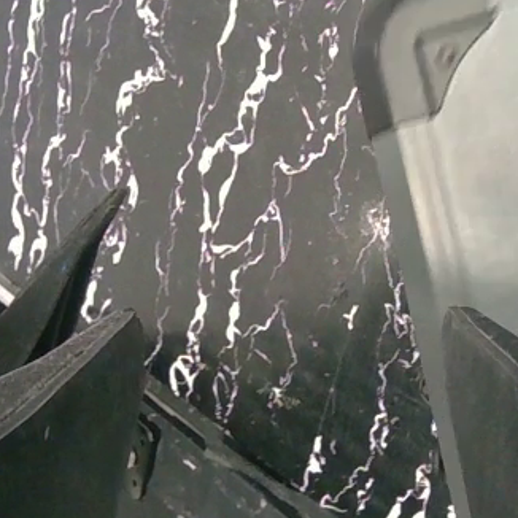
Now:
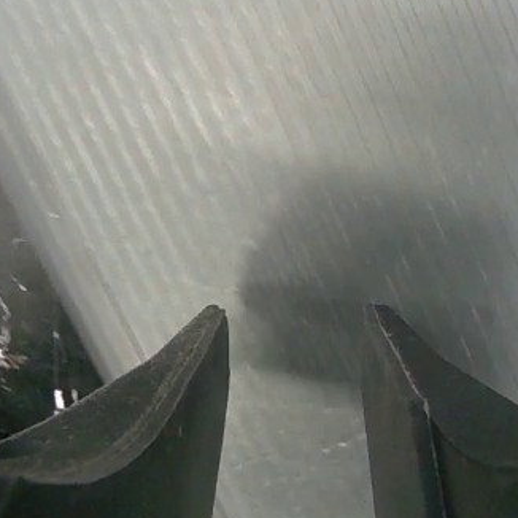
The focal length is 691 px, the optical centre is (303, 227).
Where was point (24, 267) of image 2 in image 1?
[321, 328]
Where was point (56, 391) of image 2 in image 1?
[317, 437]
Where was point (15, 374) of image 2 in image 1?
[285, 413]
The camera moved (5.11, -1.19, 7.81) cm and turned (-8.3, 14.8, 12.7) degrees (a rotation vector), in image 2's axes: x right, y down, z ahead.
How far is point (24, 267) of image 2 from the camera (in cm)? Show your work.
Same point in image 1: (321, 328)
Lens distortion: small
With the camera's turn undone = (321, 328) rotated by (8.3, -14.8, -12.7) degrees = (153, 242)
Parallax in x = 153 - 24 = 129 px
Pixels from centre = 153 - 303 = -150 px
Depth = (focal length * move right - pixels from centre * move ahead) / parallax = (691 * 5.11 - (-150) * 7.81) / 129 = (3531.01 - (-1171.5)) / 129 = 4702.51 / 129 = 36.5 cm
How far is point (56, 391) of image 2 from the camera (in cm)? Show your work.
Same point in image 1: (317, 437)
Lens distortion: small
With the camera's turn undone = (317, 437) rotated by (8.3, -14.8, -12.7) degrees = (174, 347)
Parallax in x = 174 - 56 = 118 px
Pixels from centre = 174 - 303 = -129 px
Depth = (focal length * move right - pixels from centre * move ahead) / parallax = (691 * 5.11 - (-129) * 7.81) / 118 = (3531.01 - (-1007.49)) / 118 = 4538.5 / 118 = 38.5 cm
